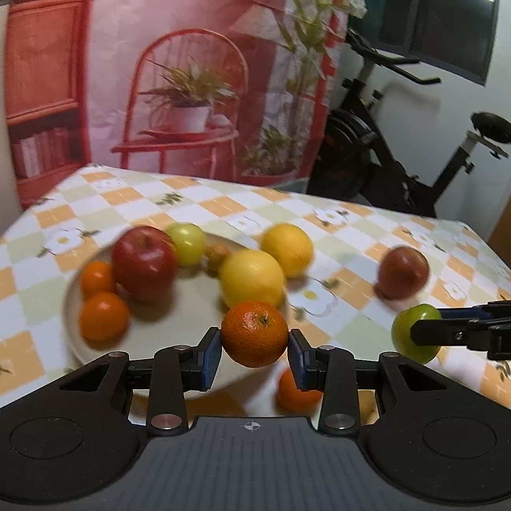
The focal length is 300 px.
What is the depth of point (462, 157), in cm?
91.5
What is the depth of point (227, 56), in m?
0.747
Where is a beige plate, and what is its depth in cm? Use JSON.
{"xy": [176, 334], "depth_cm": 23.4}
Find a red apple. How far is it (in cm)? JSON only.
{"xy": [143, 260], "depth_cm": 22.2}
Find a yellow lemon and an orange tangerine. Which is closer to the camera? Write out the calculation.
Yellow lemon: at (252, 278), depth ~ 23.2 cm
Orange tangerine: at (254, 333), depth ~ 14.4 cm
Compare the depths: 14.4 < 23.2
Answer: orange tangerine
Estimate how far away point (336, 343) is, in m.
0.259
